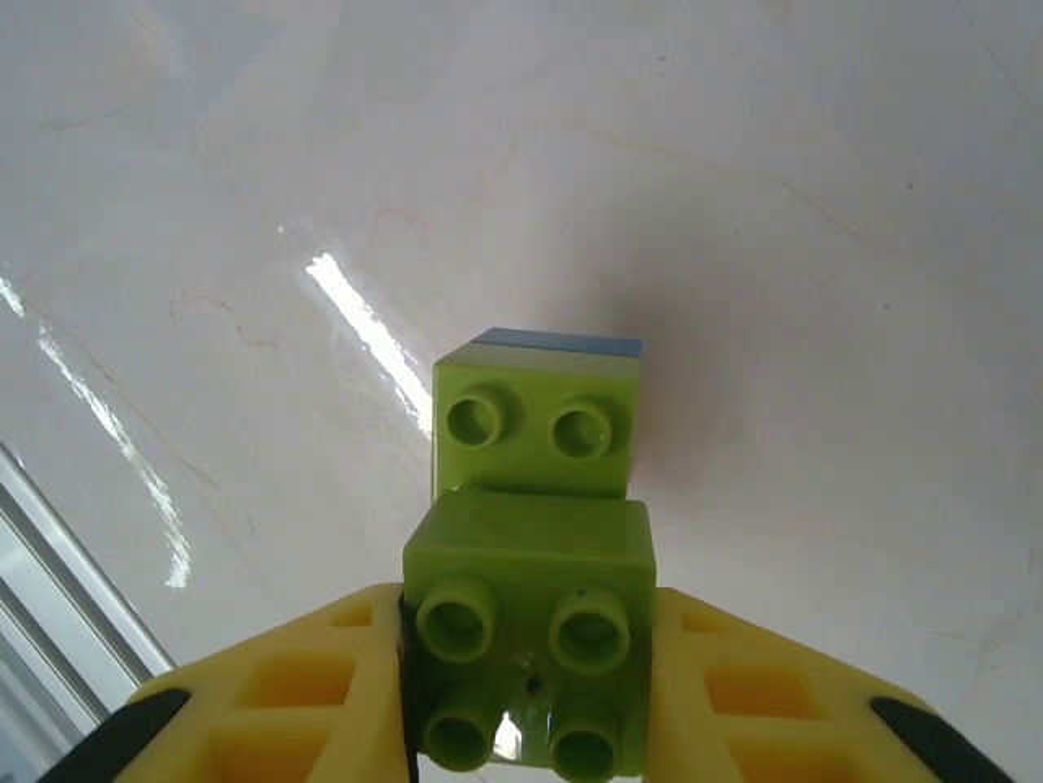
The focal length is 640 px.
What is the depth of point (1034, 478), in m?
0.155
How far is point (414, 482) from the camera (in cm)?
19.1
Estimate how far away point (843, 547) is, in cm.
16.9
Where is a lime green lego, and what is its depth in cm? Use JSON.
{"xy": [530, 420], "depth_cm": 9.4}
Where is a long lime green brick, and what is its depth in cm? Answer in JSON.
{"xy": [530, 588], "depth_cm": 7.9}
